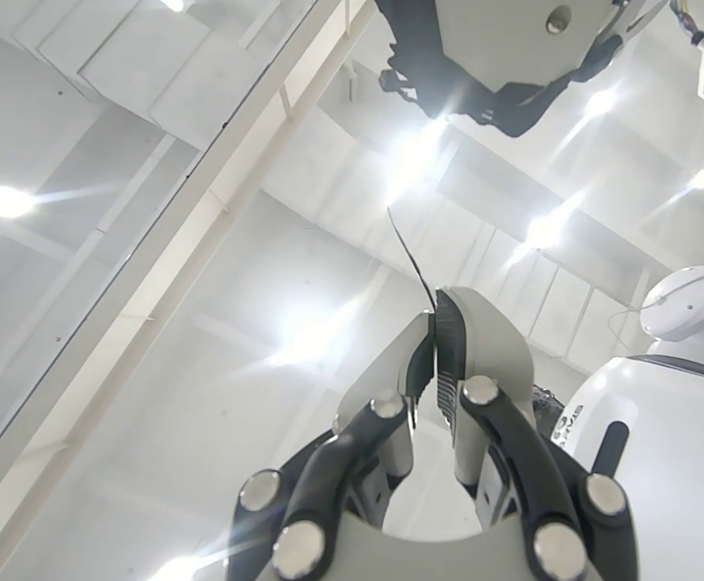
(1) Depth of point <326, 487> from the viewer (meters)?
Solution: ~0.07 meters
(2) Depth of point <686, 234> from the viewer (meters)?
Solution: ~3.92 meters
(3) Depth of point <177, 217> from the viewer (meters)?
Solution: ~4.75 meters
(4) Depth of point <220, 275> from the viewer (meters)?
Solution: ~5.51 meters
(5) Depth of point <449, 25> from the viewer (meters)?
Solution: ~0.08 meters
(6) Depth of point <155, 239> from the viewer (meters)?
Solution: ~4.75 meters
